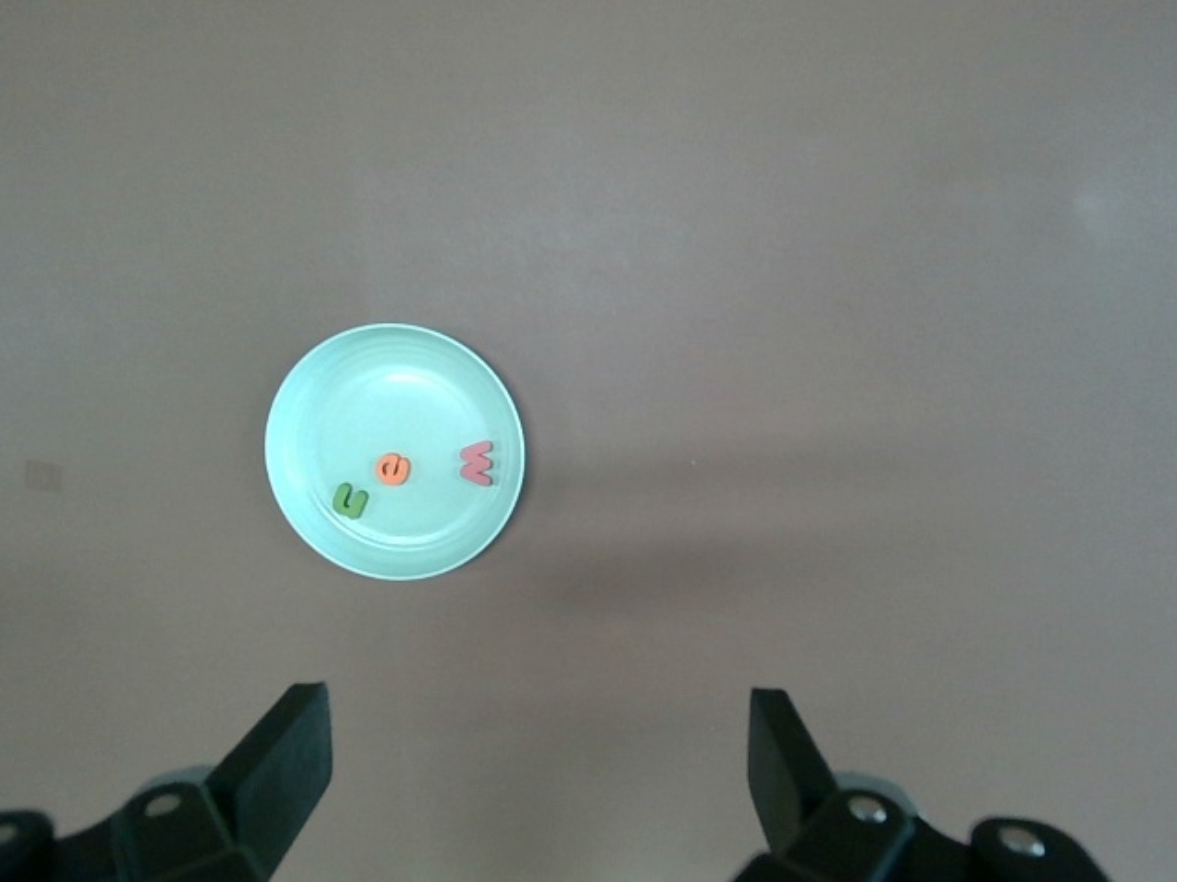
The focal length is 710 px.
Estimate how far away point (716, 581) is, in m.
0.577
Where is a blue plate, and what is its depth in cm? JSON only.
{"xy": [394, 430], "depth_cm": 56.1}
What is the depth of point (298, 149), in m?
0.535
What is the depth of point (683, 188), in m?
0.535
